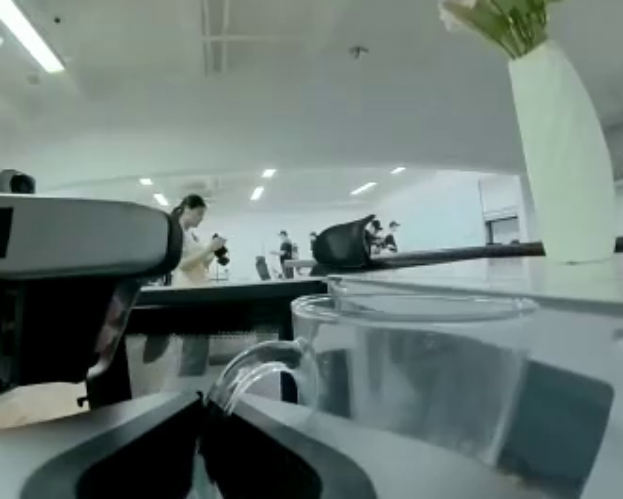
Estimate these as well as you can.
How long would a straight line from pixel (345, 140) to pixel (460, 219) be (cm)? Roughly is fine. Tell me briefly.

About 321 cm, straight-line.

Give me the difference in range between pixel (388, 162) and pixel (6, 44), the first being farther. [cm] Roughly is fine. Tell me briefly.

About 255 cm further away.

ok so pixel (153, 104) and pixel (57, 255), which one is further away from the camera in this shot
Tell me briefly.

Pixel (153, 104), by depth.

Is pixel (460, 219) nearer to the point the photo was taken from than pixel (345, 140)? True or false?

false

does pixel (108, 155) sit further than 400 cm away from the lens
True or false?

false

